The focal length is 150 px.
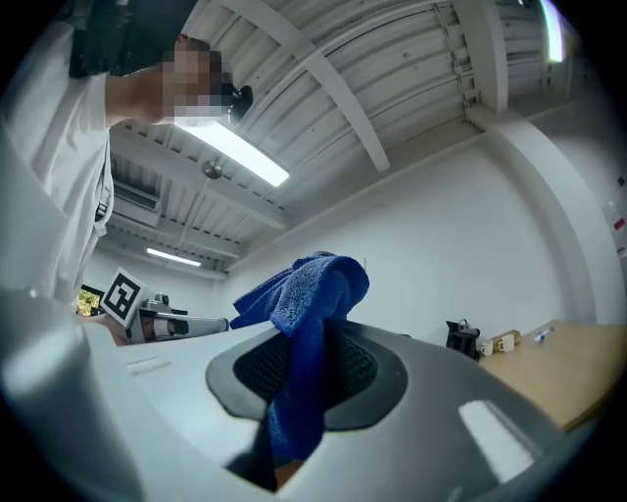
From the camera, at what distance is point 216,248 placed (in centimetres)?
272.5

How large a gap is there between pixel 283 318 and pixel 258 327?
0.055ft

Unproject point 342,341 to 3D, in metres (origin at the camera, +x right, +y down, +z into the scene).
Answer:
(0.016, 0.054, 0.076)

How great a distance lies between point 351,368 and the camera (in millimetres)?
69

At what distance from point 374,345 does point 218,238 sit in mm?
3437

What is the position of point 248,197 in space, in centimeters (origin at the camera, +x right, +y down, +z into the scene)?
(-89.0, -67.9, 184.5)

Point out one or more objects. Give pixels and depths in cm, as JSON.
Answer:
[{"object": "cloth", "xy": [305, 315], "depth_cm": 8.8}]

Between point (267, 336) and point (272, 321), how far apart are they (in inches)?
0.67

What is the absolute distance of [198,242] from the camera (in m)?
2.451

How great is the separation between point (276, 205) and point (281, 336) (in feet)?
7.692

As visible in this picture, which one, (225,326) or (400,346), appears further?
(225,326)

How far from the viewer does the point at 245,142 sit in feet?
2.899

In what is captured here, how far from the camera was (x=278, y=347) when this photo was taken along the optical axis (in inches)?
2.99

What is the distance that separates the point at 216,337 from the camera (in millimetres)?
62

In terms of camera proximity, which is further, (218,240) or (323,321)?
(218,240)

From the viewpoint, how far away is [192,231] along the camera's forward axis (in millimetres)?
2386

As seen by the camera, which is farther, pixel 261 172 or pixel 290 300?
pixel 261 172

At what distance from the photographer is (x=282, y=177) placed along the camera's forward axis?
1.180 meters
